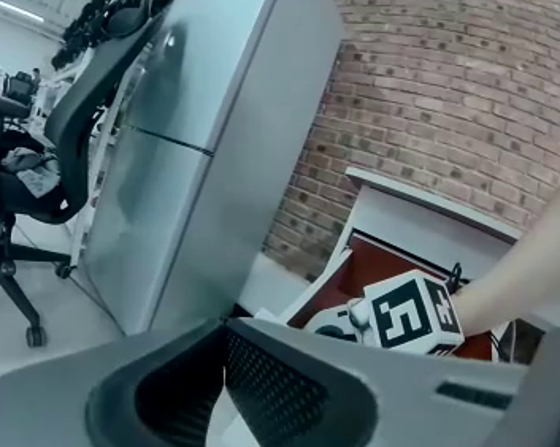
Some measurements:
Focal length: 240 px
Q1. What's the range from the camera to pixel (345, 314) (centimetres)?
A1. 28.5 centimetres.

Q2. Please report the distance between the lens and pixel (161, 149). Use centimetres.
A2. 60.3 centimetres.

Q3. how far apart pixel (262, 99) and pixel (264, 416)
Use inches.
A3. 28.2 inches.

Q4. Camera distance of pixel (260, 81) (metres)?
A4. 0.613 metres.

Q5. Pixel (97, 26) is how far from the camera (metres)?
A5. 0.892 metres.

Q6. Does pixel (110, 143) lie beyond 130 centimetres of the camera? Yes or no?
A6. No.

